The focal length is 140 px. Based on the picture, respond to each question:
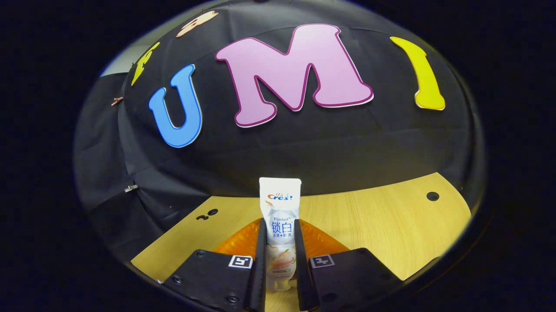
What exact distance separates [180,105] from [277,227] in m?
0.502

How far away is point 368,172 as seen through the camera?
14.11 inches

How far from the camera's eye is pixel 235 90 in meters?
0.309

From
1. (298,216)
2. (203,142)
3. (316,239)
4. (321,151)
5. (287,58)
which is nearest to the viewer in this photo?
(316,239)

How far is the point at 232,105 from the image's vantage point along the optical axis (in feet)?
1.102

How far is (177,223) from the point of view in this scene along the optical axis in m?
0.506

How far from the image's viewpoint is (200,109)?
1.175 feet

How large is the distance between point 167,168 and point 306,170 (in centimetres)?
67.5

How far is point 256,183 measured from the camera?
1.603 ft

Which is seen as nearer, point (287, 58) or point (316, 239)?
point (316, 239)

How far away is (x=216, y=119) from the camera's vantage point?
36.9cm

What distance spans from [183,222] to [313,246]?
27.78 inches

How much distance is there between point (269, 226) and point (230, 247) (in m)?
0.052

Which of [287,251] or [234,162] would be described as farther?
[234,162]

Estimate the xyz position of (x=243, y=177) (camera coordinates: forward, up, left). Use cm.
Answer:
(48.5, -7.3, 12.4)

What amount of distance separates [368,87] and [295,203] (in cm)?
32.7

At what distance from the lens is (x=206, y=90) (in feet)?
1.050

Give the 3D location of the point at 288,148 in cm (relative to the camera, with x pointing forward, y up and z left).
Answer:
(37.7, 3.6, -2.7)

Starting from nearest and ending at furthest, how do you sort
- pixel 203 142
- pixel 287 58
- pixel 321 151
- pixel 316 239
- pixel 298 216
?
pixel 316 239
pixel 298 216
pixel 287 58
pixel 321 151
pixel 203 142

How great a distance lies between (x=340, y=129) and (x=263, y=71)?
0.822ft

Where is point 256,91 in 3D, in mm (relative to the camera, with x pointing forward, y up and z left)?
(303, 192, 56)

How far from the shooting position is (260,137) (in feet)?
1.232

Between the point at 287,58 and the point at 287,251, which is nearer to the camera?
the point at 287,251
